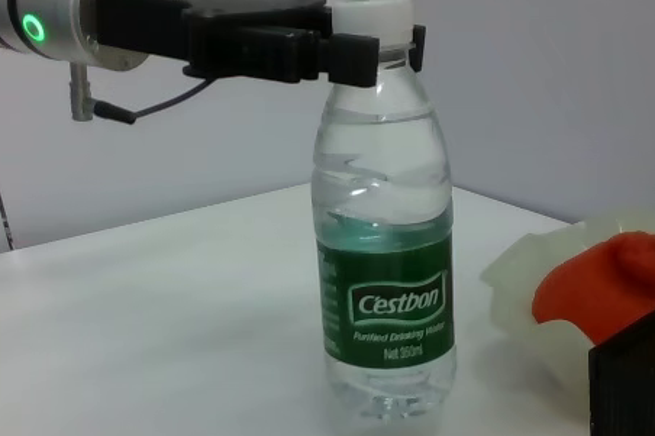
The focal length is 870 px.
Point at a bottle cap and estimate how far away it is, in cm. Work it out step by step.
Location: (378, 18)
Endpoints: (334, 25), (413, 19)
Span in the image = sqrt((413 - 334)^2 + (25 - 19)^2) = 79 px
Actual span ≈ 3.3 cm
Depth = focal length * actual span / span in the image = 870 * 3.3 / 79 = 36.3 cm
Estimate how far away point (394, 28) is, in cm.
35.7
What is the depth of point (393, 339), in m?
0.39
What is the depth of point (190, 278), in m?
0.71
